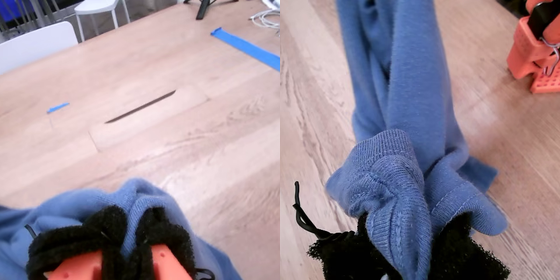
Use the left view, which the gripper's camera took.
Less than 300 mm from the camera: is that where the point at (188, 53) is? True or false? false
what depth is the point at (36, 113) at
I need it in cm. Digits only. 59.0
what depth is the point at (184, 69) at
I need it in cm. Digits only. 62.5
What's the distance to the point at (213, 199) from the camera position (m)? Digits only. 0.366
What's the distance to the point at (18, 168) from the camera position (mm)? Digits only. 459
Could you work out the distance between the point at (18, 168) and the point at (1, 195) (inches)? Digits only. 2.7
